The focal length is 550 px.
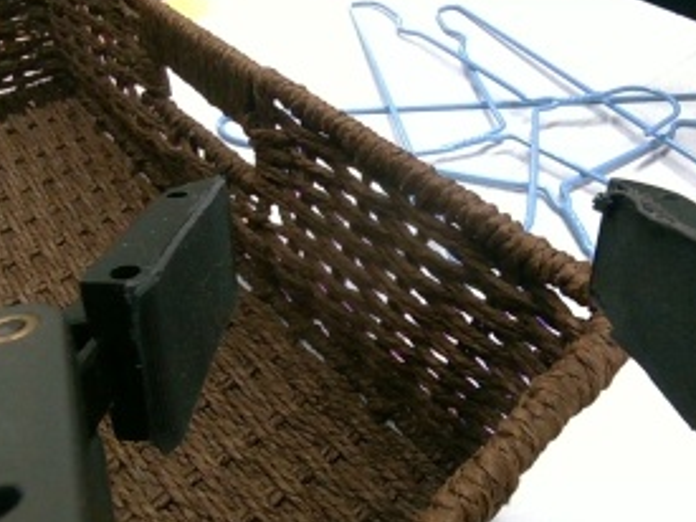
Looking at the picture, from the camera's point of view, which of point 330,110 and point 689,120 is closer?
point 330,110

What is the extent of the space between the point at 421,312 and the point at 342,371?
2.86 inches

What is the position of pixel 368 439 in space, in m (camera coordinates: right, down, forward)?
(0.008, 0.071, 0.218)

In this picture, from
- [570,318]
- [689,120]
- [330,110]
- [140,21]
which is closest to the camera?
[570,318]

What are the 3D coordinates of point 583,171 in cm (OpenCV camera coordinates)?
(15.3, -5.8, 34.8)

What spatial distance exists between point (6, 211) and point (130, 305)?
268 millimetres

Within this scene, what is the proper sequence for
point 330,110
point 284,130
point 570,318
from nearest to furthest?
point 570,318 < point 330,110 < point 284,130

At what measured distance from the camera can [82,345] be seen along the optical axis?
0.263ft

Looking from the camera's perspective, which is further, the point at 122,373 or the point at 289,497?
the point at 289,497

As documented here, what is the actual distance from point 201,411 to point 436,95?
0.290 m

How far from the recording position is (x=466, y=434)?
0.188 metres

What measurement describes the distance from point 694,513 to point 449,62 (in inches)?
14.11

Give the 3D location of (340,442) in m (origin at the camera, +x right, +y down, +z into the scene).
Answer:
(-0.003, 0.072, 0.218)

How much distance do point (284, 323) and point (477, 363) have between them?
11.4cm

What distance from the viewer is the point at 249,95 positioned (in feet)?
0.670

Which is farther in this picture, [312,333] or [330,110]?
[312,333]

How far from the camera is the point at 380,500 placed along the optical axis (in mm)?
202

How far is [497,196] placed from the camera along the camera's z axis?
1.089 ft

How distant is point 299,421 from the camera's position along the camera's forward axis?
0.222 meters

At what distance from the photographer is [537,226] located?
1.034ft

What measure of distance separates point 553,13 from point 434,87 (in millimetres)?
204

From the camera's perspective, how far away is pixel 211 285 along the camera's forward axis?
0.330 feet

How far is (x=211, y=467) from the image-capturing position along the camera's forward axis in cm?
20.8
